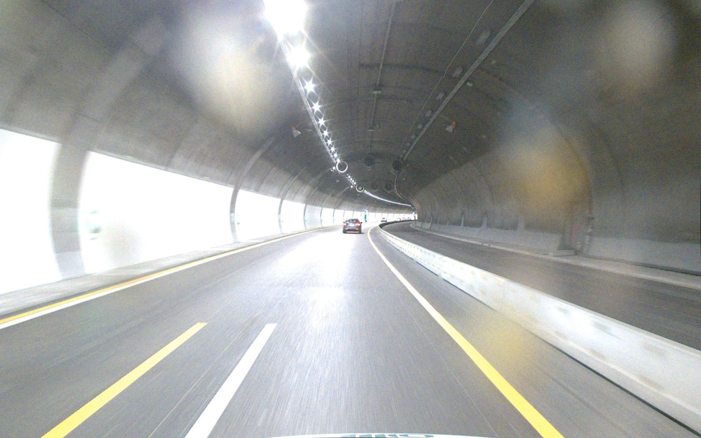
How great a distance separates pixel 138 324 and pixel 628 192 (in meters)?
18.2

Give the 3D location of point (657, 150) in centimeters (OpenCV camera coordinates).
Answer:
(949, -194, 1862)

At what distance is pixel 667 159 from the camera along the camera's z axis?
18.2 metres

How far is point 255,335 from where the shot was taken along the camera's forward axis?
7.54 metres

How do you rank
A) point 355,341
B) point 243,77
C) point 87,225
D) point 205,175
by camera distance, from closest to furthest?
1. point 355,341
2. point 87,225
3. point 243,77
4. point 205,175

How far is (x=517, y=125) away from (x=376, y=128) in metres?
16.1

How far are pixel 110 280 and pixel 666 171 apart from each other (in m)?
16.3

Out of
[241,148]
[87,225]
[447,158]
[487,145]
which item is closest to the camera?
[87,225]

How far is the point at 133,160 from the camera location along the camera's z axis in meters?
17.9

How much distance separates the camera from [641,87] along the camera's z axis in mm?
17243

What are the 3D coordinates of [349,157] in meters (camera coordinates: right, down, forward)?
(-0.71, -6.10, 64.81)

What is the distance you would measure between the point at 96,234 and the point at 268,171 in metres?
25.2

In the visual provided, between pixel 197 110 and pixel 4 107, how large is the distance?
977 cm

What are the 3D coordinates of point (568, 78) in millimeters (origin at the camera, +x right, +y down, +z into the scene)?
(7310, -4485, 20294)

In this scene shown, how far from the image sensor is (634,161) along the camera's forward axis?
2017cm

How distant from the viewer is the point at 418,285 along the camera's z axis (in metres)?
13.4

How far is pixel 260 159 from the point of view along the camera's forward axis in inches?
1410

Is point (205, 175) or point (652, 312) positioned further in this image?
point (205, 175)

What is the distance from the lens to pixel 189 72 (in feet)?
57.5

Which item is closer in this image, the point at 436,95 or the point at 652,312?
the point at 652,312

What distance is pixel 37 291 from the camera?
37.7 ft

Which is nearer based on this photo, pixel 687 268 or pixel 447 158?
pixel 687 268

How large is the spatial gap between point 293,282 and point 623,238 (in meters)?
13.4
